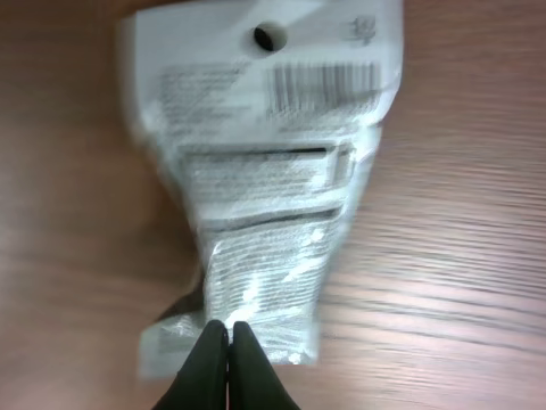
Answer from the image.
Give me the longest visible dimension of the barcode @ (309, 89).
(A) 34 mm
(B) 70 mm
A
gripper aperture needed for the barcode @ (309, 89)? Give it in mm.
13 mm.
If you measured straight from the barcode @ (309, 89) to the white plastic packet @ (261, 79) with a ruler, what would you get?
(A) 91 mm
(B) 16 mm
(C) 28 mm
(D) 51 mm
B
Depth of the white plastic packet @ (261, 79) from the viewer?
(A) 240 mm
(B) 116 mm
B
